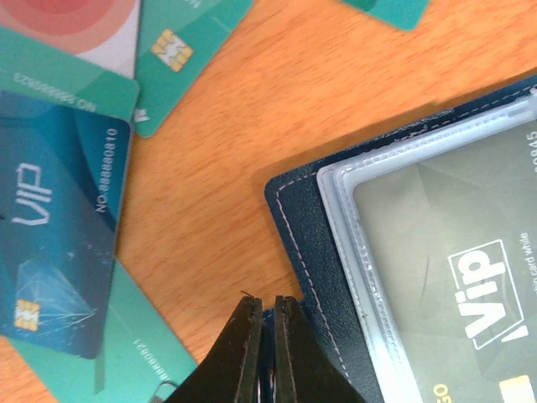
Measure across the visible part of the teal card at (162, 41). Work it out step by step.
True span ≈ 2.3 cm
Edge pixels: (140, 25), (201, 71)
Span in the image = √((201 - 140)² + (71 - 25)²) = 76 px
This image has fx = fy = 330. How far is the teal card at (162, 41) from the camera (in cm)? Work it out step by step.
Distance = focal length × true span / span in the image = 330 × 2.3 / 76 = 10.0 cm
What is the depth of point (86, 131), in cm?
10.3
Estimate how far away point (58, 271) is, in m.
0.111
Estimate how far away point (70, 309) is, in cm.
11.4
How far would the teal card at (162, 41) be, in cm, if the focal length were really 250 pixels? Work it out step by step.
Distance = focal length × true span / span in the image = 250 × 2.3 / 76 = 7.6 cm
